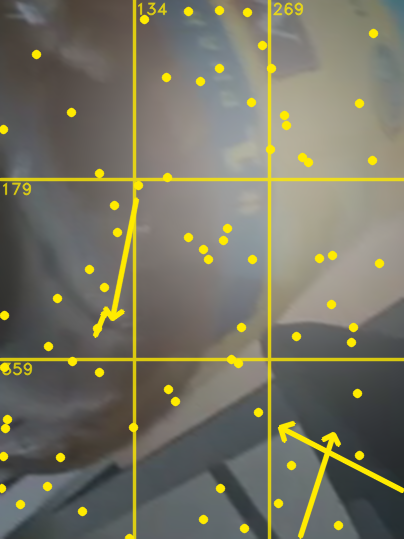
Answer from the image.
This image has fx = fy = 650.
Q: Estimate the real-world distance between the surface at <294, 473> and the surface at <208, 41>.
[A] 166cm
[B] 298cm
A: A
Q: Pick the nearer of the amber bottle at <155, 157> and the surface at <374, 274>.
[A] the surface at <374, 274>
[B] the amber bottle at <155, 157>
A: B
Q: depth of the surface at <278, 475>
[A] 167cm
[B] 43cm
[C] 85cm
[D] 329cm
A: A
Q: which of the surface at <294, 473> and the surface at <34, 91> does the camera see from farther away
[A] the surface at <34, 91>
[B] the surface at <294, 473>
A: B
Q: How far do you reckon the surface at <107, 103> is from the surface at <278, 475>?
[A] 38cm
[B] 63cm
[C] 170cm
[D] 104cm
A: C
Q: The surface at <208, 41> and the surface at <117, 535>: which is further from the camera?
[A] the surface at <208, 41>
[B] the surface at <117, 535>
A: B
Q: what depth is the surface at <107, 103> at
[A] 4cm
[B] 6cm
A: B
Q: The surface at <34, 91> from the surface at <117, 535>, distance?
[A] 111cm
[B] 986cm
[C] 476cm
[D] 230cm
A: D
